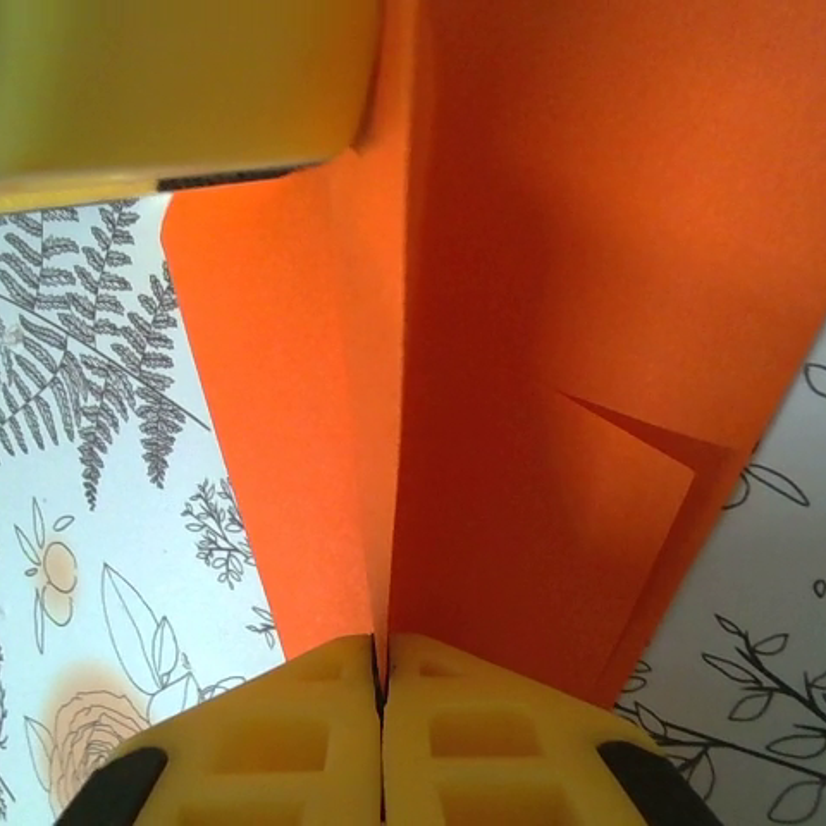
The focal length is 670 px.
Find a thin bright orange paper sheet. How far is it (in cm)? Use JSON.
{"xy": [501, 339], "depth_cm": 8.8}
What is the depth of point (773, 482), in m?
0.07
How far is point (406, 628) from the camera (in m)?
0.10
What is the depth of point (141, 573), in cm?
12.5
